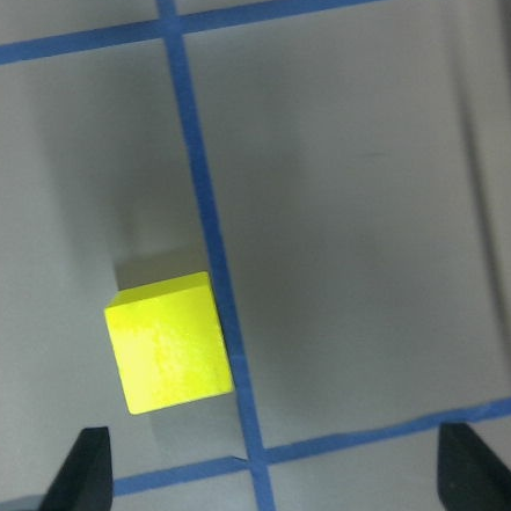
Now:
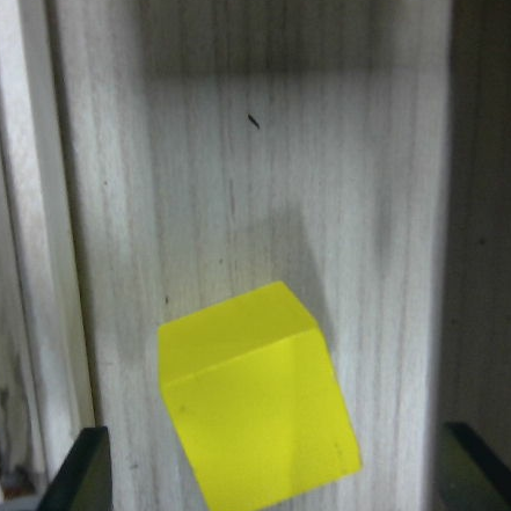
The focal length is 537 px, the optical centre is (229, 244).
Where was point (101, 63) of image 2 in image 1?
out of view
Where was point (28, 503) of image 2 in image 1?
on the gripper
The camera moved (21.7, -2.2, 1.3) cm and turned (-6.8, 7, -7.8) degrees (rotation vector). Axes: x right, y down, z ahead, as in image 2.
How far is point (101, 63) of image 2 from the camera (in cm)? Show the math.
Same point in image 1: out of view, so can't triangulate
Depth ≈ 17.4 cm
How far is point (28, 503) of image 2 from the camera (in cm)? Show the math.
Same point in image 1: it moves with the camera, so can't triangulate
Depth ≈ 14.0 cm
